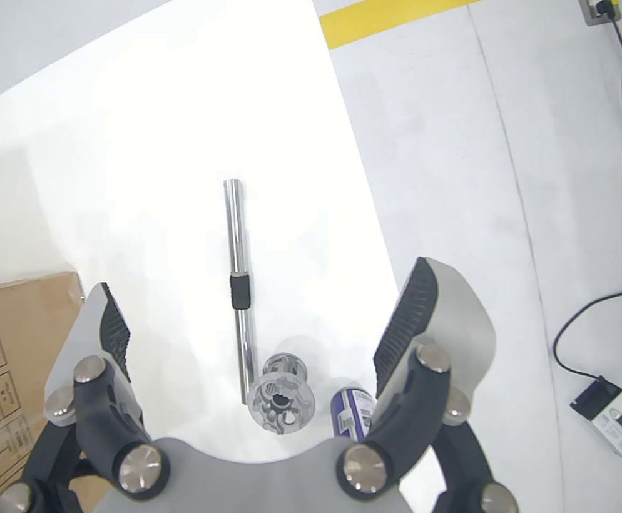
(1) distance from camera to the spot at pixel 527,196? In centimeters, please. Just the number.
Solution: 91.2
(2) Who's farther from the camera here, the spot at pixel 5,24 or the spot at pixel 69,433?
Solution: spot at pixel 5,24
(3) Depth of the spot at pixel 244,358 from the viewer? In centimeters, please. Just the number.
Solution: 30.1
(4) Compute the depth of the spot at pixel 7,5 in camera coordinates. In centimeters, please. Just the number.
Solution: 81.7
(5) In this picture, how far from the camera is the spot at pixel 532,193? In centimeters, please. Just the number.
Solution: 91.0
